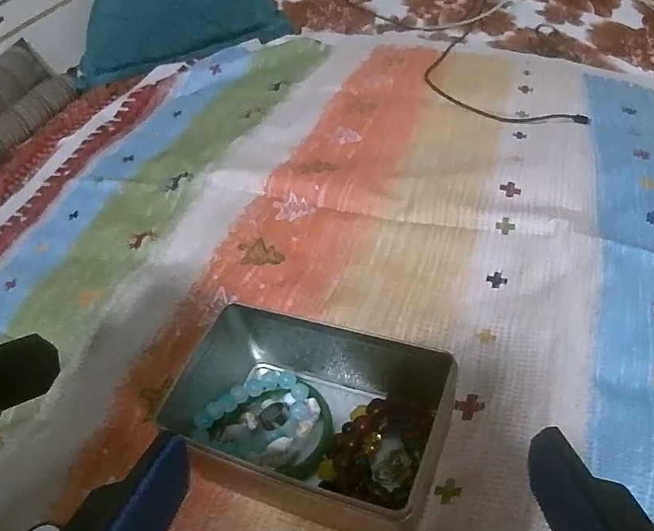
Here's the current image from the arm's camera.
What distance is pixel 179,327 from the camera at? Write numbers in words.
Thirty-five centimetres

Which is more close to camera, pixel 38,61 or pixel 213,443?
Pixel 213,443

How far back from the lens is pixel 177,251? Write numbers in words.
Forty-two centimetres

